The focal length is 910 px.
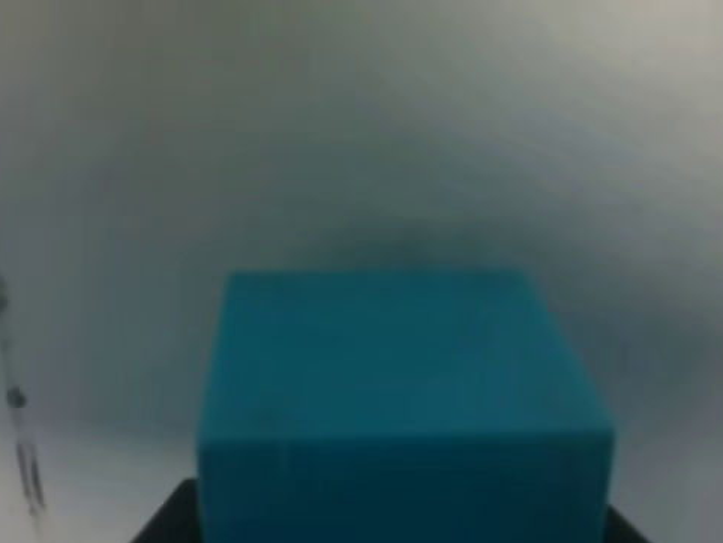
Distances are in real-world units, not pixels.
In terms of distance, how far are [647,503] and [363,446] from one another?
2.89 inches

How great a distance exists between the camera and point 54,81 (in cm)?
12.1

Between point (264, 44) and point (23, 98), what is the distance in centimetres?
3.3

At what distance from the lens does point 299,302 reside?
0.114 meters

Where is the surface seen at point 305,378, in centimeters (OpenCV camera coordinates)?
(-0.6, 1.2, 9.7)

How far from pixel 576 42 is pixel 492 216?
2.5 cm

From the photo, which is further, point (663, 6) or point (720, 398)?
point (720, 398)

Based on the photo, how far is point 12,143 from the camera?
12.5cm

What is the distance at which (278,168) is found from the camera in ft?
0.409

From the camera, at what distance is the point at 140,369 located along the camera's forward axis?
140mm

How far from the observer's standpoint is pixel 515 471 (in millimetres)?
91

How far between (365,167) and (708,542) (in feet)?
0.268

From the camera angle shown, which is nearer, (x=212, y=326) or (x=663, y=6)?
(x=663, y=6)

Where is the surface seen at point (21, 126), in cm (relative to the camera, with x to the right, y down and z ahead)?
(-4.6, -1.9, 12.4)

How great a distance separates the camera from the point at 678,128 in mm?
119

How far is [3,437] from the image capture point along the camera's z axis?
145 millimetres

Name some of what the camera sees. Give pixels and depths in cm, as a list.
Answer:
- cube [402, 440]: 8.9 cm

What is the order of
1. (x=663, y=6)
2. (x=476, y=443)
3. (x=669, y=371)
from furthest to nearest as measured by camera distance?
(x=669, y=371), (x=663, y=6), (x=476, y=443)
